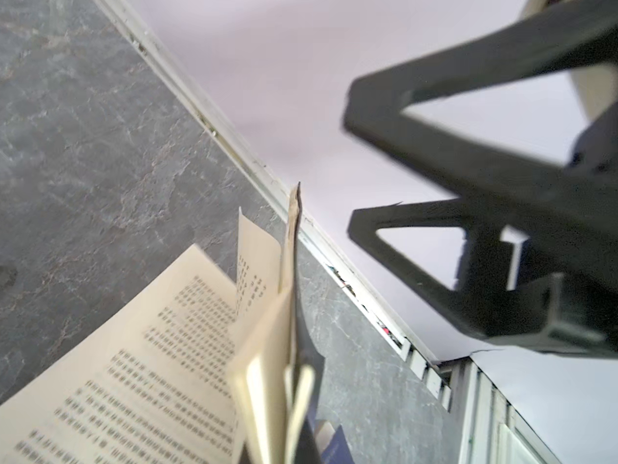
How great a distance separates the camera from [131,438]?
19.0 centimetres

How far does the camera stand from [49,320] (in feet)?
0.625

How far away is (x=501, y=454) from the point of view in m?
0.401

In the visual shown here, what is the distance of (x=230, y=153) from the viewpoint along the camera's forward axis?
0.348m

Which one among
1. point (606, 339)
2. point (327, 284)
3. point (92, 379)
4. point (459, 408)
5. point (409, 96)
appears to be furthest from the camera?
point (459, 408)

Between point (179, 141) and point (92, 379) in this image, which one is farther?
point (179, 141)

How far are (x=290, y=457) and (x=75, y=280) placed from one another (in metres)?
0.211

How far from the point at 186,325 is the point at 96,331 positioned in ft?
0.200

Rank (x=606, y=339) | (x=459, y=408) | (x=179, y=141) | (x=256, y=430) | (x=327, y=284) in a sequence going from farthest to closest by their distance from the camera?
1. (x=459, y=408)
2. (x=327, y=284)
3. (x=179, y=141)
4. (x=606, y=339)
5. (x=256, y=430)

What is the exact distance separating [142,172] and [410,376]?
13.09 inches

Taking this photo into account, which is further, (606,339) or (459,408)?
(459,408)

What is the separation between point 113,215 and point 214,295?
99 millimetres

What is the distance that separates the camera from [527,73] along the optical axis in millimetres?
80

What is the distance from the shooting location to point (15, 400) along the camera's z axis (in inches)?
6.53

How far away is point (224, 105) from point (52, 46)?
6.32 inches

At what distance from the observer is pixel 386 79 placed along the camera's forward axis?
84mm

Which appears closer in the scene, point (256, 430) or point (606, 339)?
point (256, 430)

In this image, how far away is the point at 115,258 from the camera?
231 millimetres

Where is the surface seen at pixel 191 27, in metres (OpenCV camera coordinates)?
(-0.120, -0.193, 0.323)

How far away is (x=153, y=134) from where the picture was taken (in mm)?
298

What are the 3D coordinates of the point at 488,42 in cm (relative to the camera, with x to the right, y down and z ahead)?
(4.1, -4.1, 8.2)

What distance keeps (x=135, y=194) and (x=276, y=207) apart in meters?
0.145

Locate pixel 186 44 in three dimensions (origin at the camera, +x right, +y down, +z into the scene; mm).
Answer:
(-128, -182, 332)
